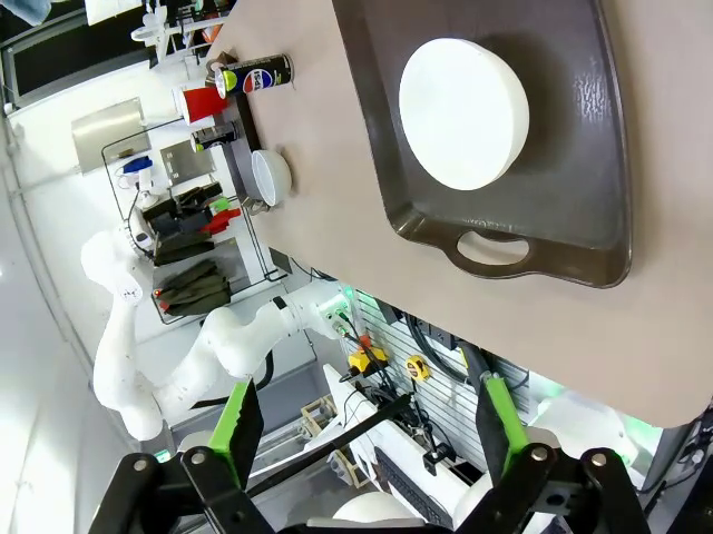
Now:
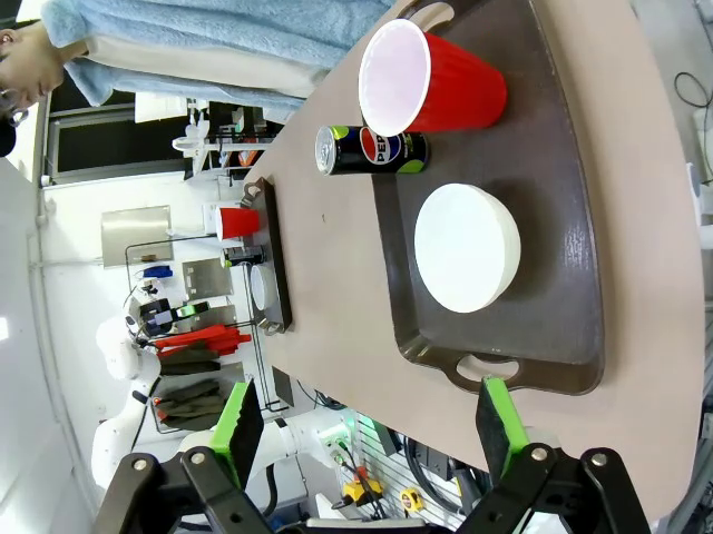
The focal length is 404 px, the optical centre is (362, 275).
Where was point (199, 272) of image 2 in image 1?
[179, 155]
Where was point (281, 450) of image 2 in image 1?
[282, 332]
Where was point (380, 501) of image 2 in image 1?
[386, 369]
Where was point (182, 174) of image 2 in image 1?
[146, 63]
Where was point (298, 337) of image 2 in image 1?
[286, 215]
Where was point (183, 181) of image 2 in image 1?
[149, 70]
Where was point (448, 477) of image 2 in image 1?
[452, 347]
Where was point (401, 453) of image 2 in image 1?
[402, 321]
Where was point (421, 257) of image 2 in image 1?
[409, 126]
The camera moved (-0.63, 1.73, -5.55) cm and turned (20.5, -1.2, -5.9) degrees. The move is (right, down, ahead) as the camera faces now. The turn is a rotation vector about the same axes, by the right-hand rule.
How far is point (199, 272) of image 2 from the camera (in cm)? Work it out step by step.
Same point in image 1: (179, 155)
Lens distortion: too large to triangulate
Depth ≈ 422.2 cm
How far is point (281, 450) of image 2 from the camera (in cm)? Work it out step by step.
Same point in image 1: (282, 332)
Lens distortion: too large to triangulate
Depth ≈ 101.7 cm
